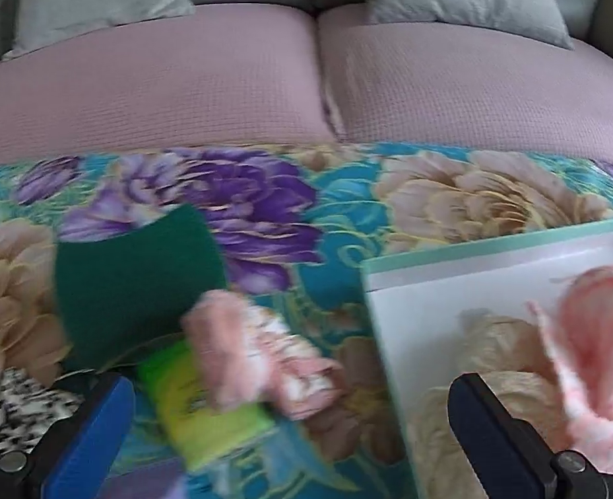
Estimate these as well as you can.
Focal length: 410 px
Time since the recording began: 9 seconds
Find the depth of the point at (7,409). Round it. 14cm.
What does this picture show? It shows a gripper over a flower-patterned cloth with several small items and a white box on it, in front of a sofa.
I want to know how far the spot at pixel (6,151) is from the camera. Round it. 37cm.
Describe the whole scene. A surface covered in a turquoise cloth with big purple and beige flowers holds a dark green item, a crumpled pink fabric item, a yellow-green packet and a patterned black-and-white item. To the right is a white open box with a pale green rim, holding beige and pink things. A sofa with pink covers and grey cushions stands behind, and two blue and black gripper fingers reach in from the bottom.
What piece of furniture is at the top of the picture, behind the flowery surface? It is a sofa with pink seat covers.
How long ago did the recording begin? 9 seconds ago
camera to the box at (466,295) distance pls
Round it. 24cm.
